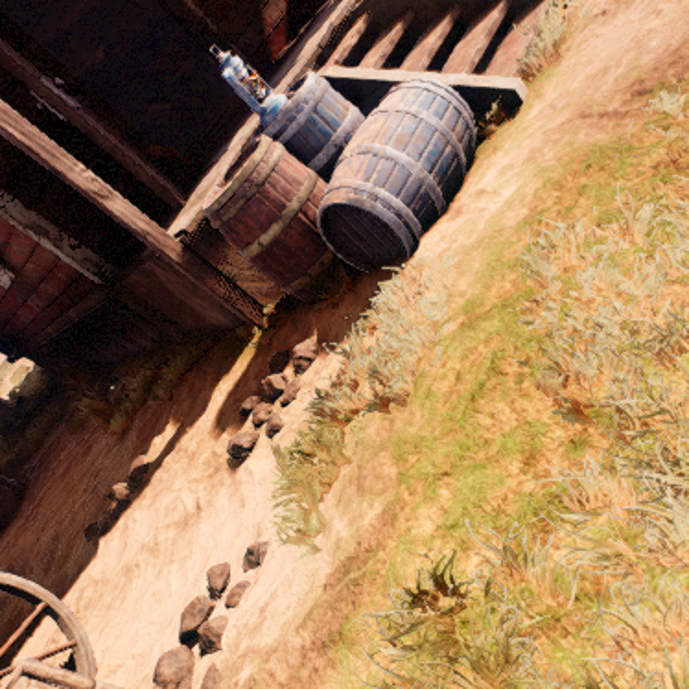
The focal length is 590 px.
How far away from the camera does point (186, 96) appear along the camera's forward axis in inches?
520

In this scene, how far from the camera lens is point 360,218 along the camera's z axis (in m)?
3.42

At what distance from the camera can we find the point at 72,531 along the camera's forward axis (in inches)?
203

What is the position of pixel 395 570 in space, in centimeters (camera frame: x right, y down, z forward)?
(17, 73, 182)

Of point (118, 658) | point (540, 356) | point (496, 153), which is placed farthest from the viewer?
point (496, 153)

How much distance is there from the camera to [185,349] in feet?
19.7

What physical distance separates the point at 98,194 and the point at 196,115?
1003 centimetres

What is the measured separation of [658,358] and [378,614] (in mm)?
1131

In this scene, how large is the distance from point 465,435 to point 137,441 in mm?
4085

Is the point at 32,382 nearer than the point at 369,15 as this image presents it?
No

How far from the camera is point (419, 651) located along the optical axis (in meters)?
1.44

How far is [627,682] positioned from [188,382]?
4568 mm

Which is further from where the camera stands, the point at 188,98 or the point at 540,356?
the point at 188,98

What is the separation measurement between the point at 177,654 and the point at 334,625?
0.90m

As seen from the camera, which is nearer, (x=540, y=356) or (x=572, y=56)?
(x=540, y=356)

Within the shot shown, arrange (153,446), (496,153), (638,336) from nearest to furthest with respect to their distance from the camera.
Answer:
(638,336) < (496,153) < (153,446)

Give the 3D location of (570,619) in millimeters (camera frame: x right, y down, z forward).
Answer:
(585, 715, 1401)

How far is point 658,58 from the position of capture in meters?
2.85

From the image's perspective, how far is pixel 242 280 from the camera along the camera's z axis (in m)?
4.60

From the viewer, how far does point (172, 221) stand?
506 cm

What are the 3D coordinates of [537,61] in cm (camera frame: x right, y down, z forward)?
(124, -176, 387)

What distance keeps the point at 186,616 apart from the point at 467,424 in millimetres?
1569

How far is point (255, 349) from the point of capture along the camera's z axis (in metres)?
4.49
